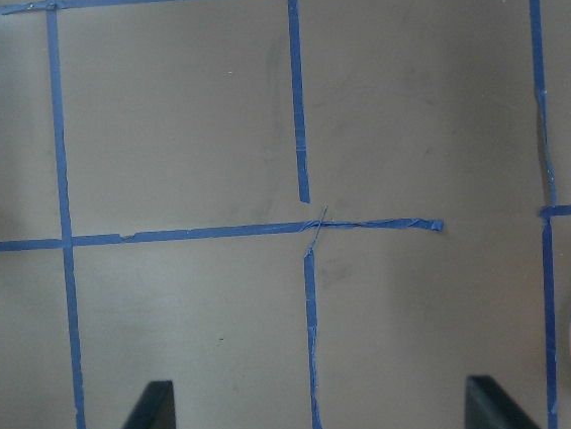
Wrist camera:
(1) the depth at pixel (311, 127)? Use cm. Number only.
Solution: 46.5
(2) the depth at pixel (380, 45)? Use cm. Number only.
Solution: 46.2
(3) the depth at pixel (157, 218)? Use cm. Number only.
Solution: 46.9
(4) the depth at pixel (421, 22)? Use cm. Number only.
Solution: 46.1
